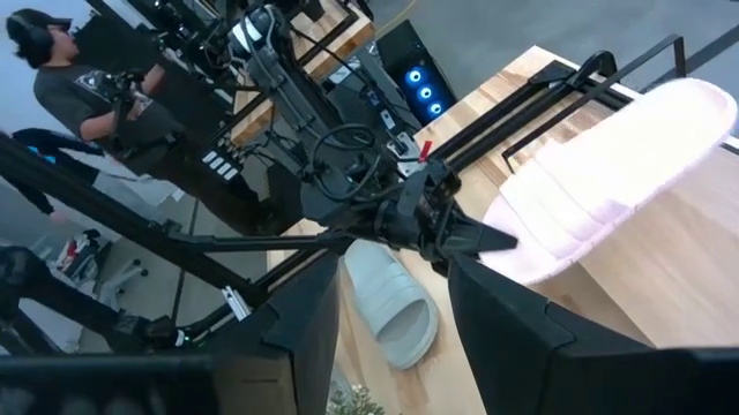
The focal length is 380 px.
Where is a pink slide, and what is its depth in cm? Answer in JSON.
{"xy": [591, 178], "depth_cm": 32.9}
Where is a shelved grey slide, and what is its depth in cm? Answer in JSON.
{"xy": [396, 307], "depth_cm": 53.7}
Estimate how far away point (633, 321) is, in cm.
36.7
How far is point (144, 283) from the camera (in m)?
3.320
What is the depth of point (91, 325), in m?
0.711
